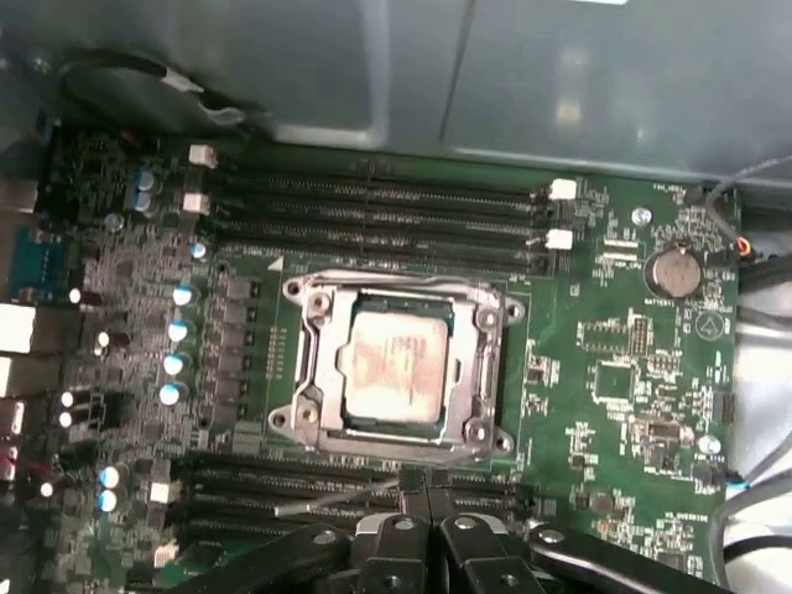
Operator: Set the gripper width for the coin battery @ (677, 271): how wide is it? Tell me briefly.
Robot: In reality, the coin battery @ (677, 271) is 2.3 cm wide.
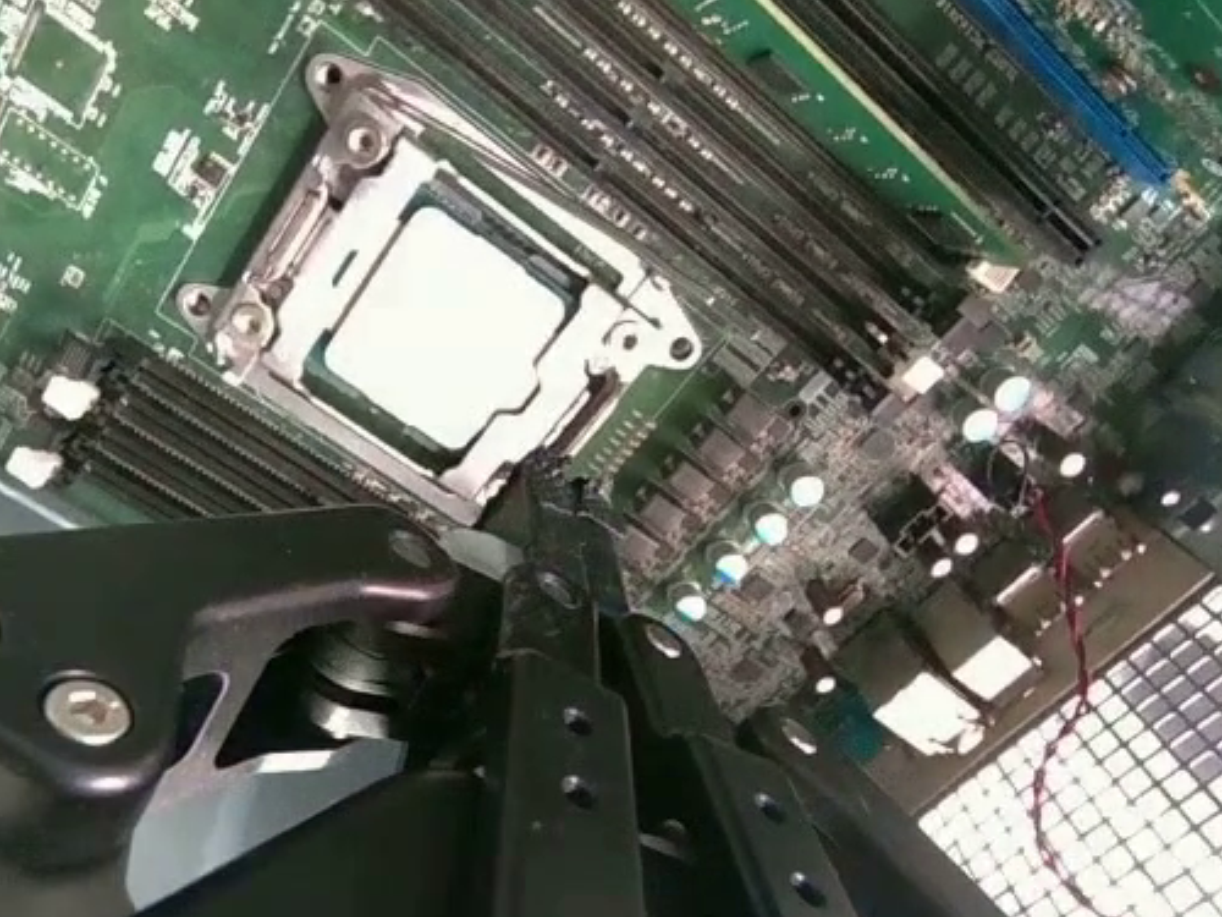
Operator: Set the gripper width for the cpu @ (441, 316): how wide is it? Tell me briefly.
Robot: In reality, the cpu @ (441, 316) is 4.2 cm wide.
